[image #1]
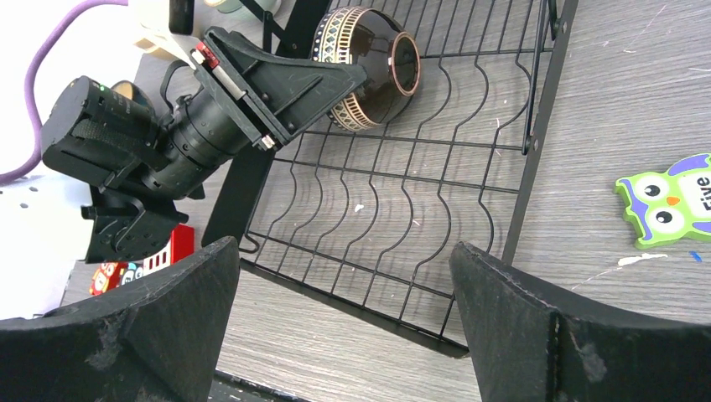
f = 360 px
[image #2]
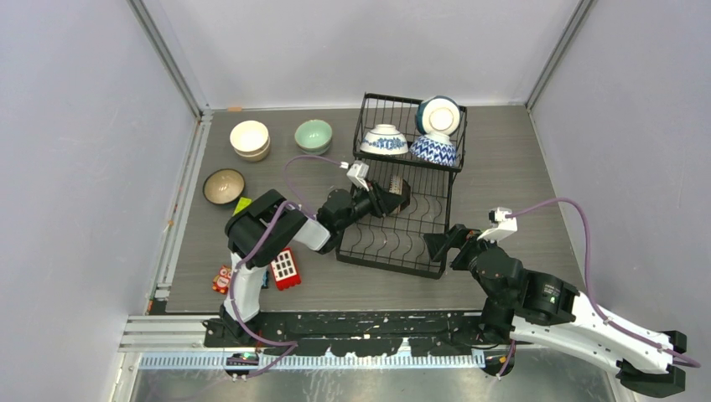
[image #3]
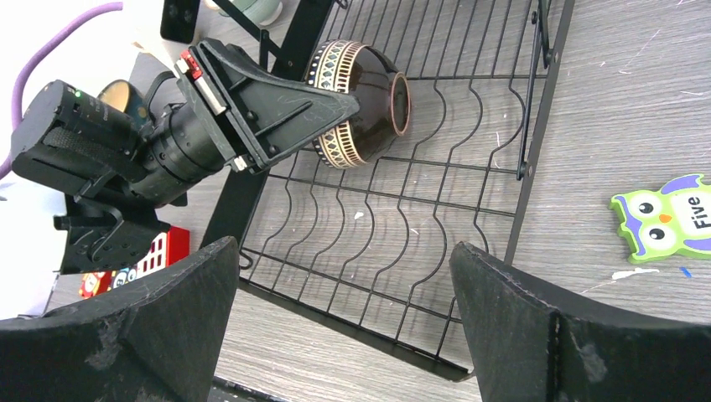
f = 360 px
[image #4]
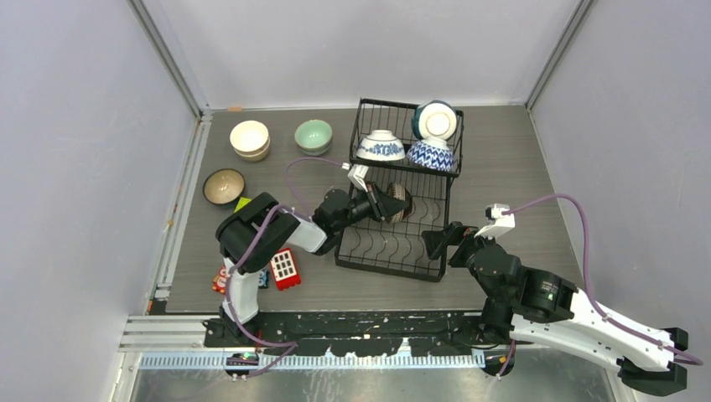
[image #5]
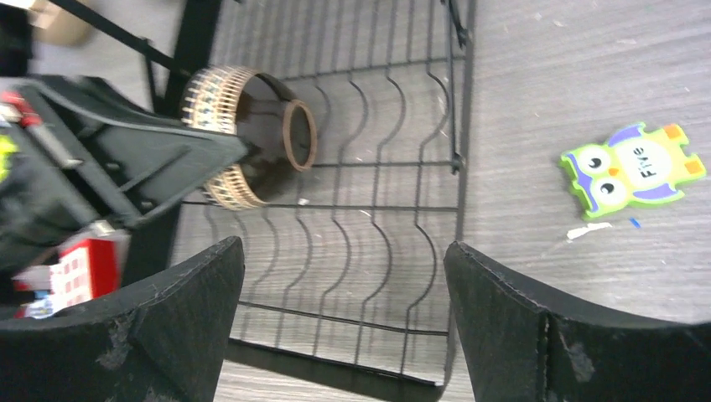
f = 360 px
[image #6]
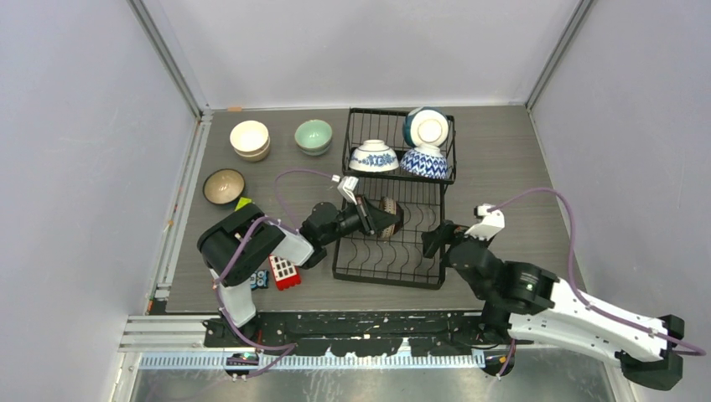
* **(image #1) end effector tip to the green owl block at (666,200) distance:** 9 inches
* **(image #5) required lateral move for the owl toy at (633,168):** right
